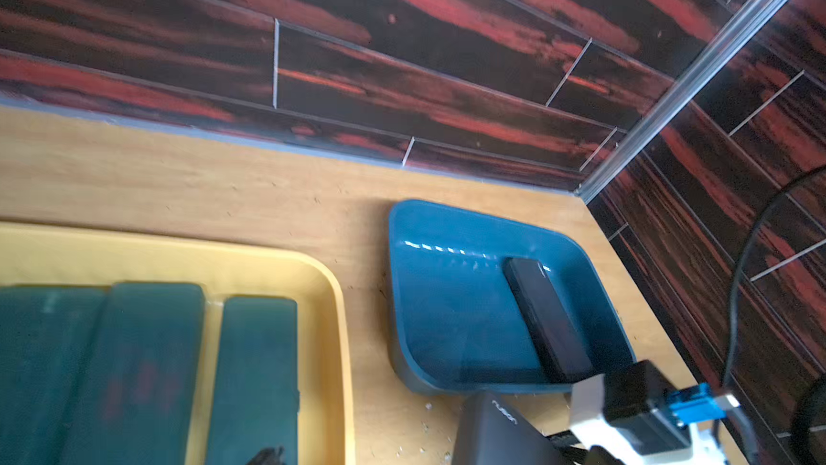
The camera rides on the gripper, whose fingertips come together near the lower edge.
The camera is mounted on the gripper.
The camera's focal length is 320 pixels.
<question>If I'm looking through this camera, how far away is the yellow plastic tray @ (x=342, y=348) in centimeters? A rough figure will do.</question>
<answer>29cm</answer>
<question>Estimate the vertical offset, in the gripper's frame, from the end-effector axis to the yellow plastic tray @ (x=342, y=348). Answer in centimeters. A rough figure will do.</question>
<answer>10cm down</answer>
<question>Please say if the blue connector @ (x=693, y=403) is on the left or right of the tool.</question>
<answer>right</answer>
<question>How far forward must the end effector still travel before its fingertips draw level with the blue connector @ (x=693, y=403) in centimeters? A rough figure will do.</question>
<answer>5cm</answer>
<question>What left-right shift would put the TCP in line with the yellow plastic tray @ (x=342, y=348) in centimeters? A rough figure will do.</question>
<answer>7cm left</answer>
